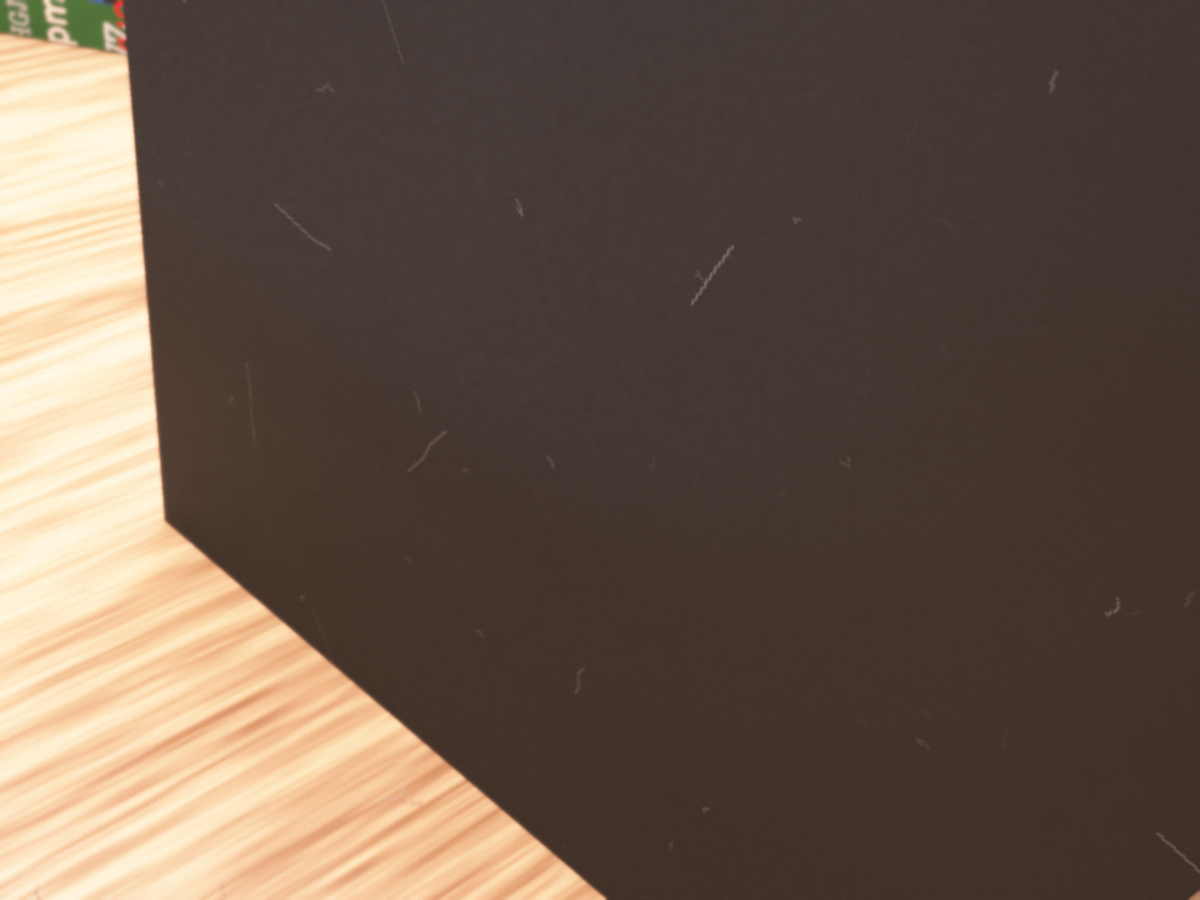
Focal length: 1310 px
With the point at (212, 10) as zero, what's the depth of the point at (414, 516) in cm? Roughly 3.7 cm.
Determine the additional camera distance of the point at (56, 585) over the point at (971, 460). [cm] 13.5 cm behind.
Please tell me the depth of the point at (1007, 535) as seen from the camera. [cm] I'd say 15.2 cm.
